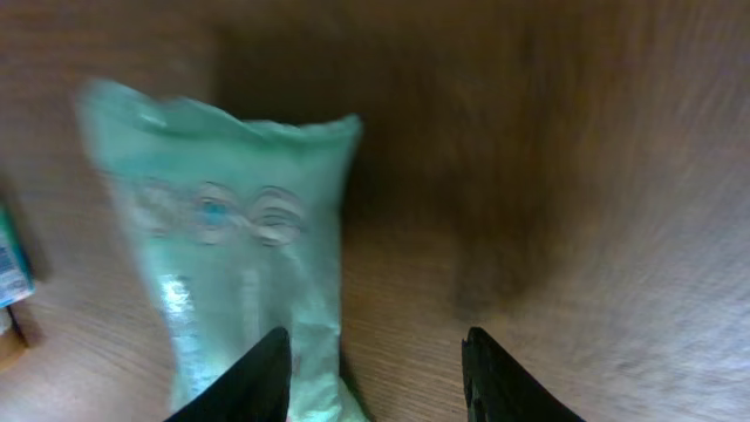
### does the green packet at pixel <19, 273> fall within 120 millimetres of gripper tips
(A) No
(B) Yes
A

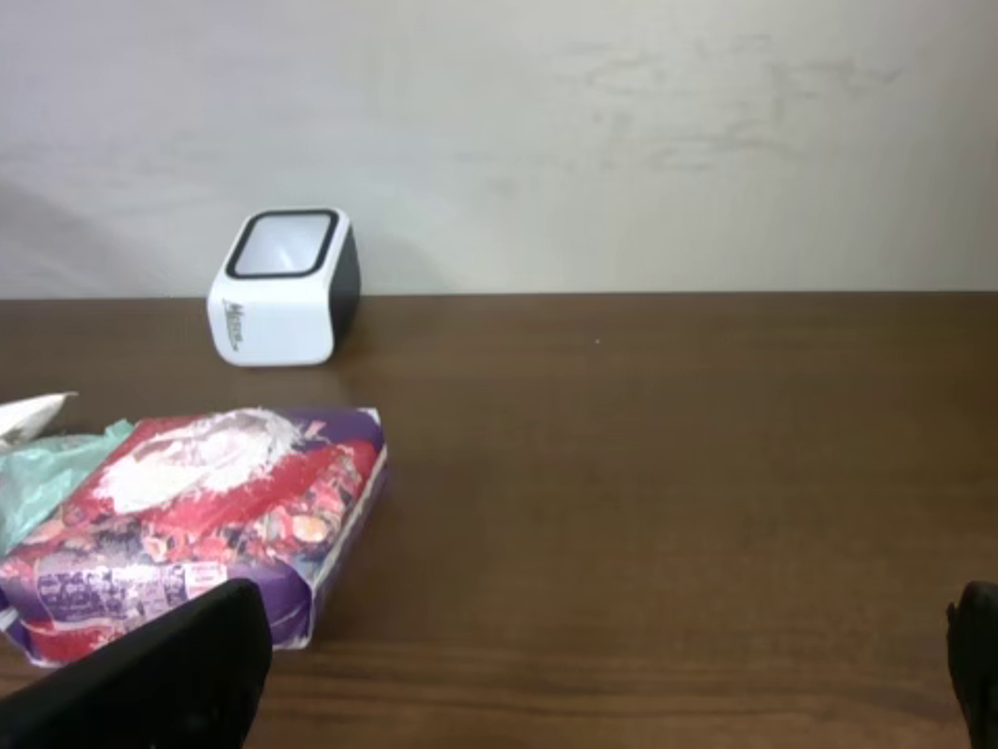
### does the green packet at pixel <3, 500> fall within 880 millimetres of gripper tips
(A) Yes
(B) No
A

